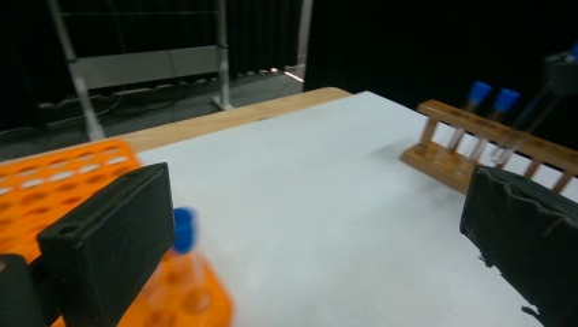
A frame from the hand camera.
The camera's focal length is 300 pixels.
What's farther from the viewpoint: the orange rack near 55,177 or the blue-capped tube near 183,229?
The orange rack.

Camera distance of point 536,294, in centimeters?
Approximately 6.5 centimeters.

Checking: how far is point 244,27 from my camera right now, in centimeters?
Approximately 216.4 centimeters.

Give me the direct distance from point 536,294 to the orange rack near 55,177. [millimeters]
Approximately 330 millimeters.

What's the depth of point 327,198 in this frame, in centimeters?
Approximately 34.0 centimeters.

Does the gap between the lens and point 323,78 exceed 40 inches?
Yes.

